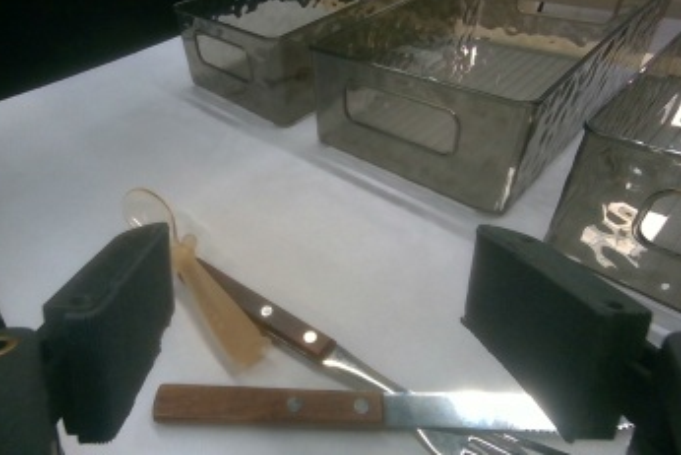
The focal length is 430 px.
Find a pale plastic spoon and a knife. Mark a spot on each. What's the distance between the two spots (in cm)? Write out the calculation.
Pale plastic spoon: pixel (146, 209), depth ≈ 29.9 cm
Knife: pixel (187, 402), depth ≈ 18.4 cm
Offset in the image plane ≈ 10.1 cm
Depth offset = 29.9 - 18.4 = 11.5 cm
Total distance = √(offset in the image plane² + depth offset²) = √(10.1² + 11.5²) = 15.3 cm
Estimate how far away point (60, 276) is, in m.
0.265
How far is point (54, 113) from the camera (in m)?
0.441
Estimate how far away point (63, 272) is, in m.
0.267
